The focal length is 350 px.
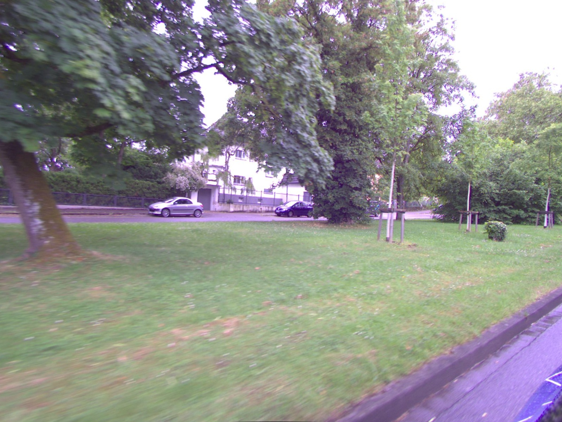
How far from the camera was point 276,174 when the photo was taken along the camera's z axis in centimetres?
668

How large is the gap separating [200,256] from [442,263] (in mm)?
5357

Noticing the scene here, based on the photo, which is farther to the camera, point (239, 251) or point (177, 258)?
point (239, 251)

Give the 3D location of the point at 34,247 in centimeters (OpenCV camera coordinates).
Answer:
(-416, 59, 584)

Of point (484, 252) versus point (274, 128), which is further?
point (484, 252)

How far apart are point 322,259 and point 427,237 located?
26.2ft

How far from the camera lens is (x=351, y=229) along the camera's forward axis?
53.6 ft

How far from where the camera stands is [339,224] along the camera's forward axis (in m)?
18.5

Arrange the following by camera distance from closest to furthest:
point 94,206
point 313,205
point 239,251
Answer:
point 239,251
point 313,205
point 94,206

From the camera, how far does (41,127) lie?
16.5 feet

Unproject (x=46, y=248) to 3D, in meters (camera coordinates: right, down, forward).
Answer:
(-3.89, 0.60, 5.75)

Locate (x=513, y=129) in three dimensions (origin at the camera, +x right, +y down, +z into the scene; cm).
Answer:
(2759, -927, 4164)

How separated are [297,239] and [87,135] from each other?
6441 millimetres

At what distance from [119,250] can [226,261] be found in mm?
2308

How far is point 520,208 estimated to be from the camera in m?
27.1

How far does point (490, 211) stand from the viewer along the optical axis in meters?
27.4

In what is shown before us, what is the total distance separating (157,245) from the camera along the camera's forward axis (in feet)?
28.8

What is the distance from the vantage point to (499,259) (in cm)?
877

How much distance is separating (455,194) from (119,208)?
88.0 ft

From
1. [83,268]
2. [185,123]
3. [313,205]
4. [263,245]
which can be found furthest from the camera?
[313,205]

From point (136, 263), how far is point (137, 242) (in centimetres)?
260

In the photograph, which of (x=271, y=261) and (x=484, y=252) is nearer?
(x=271, y=261)

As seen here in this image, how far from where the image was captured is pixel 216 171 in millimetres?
31867
